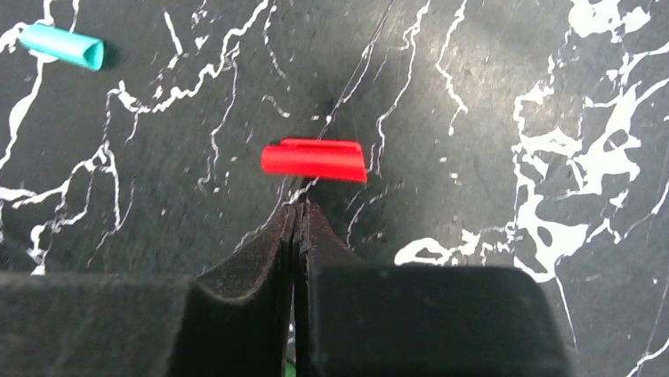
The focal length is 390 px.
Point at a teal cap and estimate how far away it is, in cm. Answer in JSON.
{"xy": [61, 46], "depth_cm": 15.8}
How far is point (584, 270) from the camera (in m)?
0.150
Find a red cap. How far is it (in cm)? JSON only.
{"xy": [314, 162], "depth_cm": 14.7}
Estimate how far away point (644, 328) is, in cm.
15.2
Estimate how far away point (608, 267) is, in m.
0.149
